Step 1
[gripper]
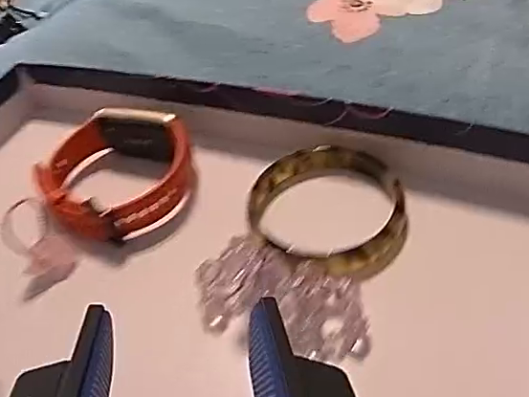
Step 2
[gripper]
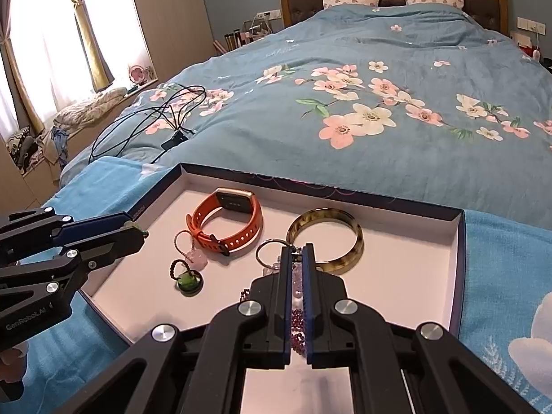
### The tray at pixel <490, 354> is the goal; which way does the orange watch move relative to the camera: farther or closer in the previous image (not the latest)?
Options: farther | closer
closer

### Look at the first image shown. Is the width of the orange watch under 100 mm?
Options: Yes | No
Yes

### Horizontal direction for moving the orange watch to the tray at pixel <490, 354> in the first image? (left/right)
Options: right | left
right

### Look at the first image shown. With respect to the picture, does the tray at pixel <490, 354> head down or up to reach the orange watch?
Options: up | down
up

